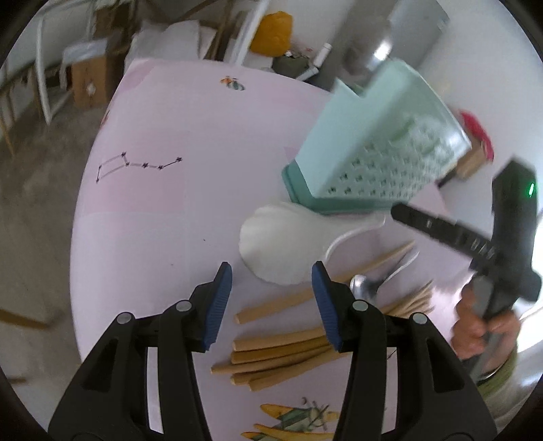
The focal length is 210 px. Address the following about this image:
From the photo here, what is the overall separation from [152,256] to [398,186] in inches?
9.17

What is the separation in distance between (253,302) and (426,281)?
0.747 ft

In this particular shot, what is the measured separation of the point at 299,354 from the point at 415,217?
12.9 centimetres

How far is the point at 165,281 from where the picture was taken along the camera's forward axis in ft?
0.364

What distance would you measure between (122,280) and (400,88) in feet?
0.643

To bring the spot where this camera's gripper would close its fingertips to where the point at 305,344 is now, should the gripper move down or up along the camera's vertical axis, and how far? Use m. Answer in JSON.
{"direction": "down", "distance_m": 0.050}

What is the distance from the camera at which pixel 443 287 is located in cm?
21.7

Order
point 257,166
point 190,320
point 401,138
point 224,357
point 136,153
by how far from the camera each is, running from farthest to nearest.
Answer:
point 257,166 → point 136,153 → point 401,138 → point 224,357 → point 190,320

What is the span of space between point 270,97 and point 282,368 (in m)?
0.336

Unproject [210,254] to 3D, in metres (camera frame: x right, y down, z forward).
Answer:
(-0.041, 0.025, 0.132)

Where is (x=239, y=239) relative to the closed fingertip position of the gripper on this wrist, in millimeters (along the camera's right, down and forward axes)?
(-23, -18, 15)

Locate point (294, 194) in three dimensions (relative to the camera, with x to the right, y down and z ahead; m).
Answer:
(0.019, -0.019, 0.183)

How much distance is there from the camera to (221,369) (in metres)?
0.093

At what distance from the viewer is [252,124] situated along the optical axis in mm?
229

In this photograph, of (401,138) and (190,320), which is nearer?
(190,320)

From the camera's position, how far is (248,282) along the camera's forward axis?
0.132 meters

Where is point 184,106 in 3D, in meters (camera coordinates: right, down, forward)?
(-0.104, -0.128, 0.205)

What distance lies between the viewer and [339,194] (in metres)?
0.171

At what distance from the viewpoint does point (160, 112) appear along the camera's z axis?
185 mm

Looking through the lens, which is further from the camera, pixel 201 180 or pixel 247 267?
pixel 201 180

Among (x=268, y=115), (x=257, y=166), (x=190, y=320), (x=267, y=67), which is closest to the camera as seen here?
(x=190, y=320)

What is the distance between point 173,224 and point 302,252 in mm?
97

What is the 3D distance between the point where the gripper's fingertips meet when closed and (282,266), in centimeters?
1.7

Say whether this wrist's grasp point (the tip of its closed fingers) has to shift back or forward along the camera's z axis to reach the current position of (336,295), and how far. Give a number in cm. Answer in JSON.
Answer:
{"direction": "back", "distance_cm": 4.6}

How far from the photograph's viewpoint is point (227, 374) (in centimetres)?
9.4

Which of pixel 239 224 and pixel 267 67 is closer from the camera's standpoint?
pixel 239 224

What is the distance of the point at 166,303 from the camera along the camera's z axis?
0.104 metres
